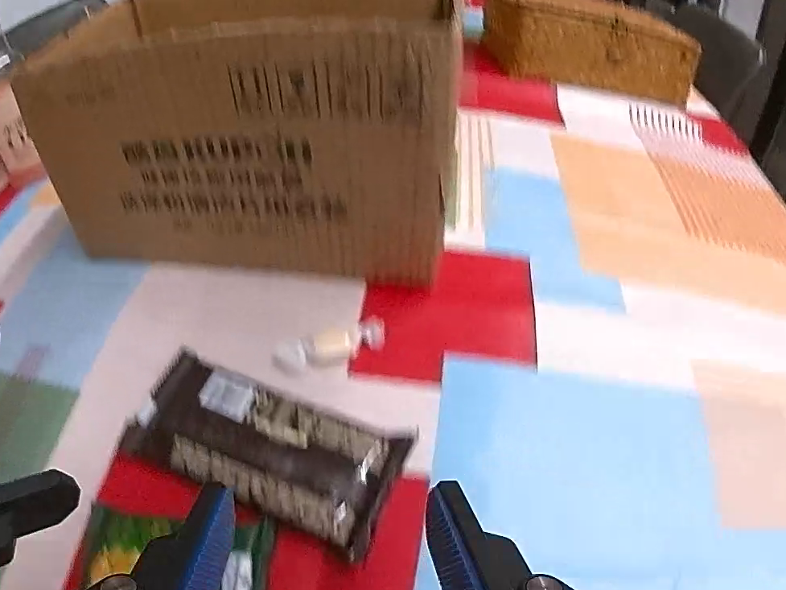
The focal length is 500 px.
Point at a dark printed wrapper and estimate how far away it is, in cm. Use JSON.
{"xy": [320, 472], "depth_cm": 20.0}
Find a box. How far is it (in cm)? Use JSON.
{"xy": [275, 122], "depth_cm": 20.2}
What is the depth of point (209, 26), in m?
0.29
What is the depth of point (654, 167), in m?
0.35
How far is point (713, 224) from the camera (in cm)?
30.7
